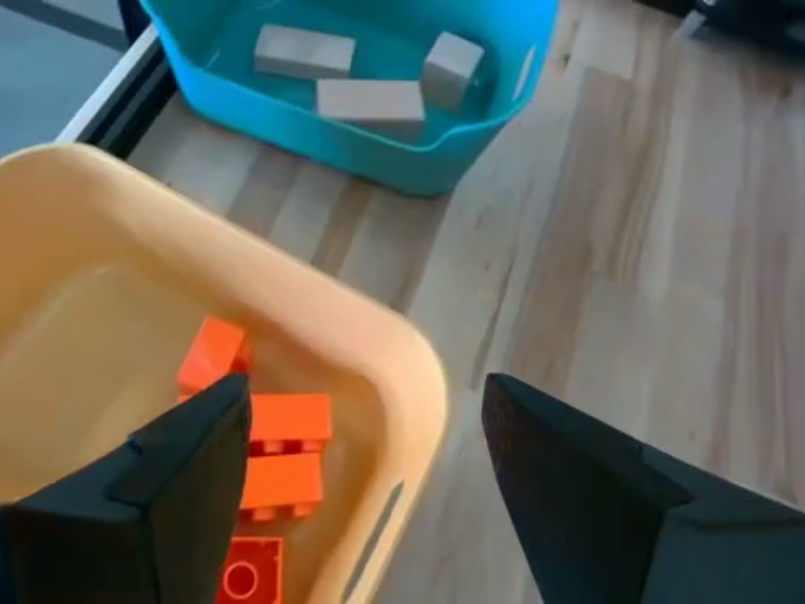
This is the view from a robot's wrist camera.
To reach the orange bin located at [39, 319], the hand has to go left.
The orange bin located at [39, 319] appears at a camera distance of twenty-seven centimetres.
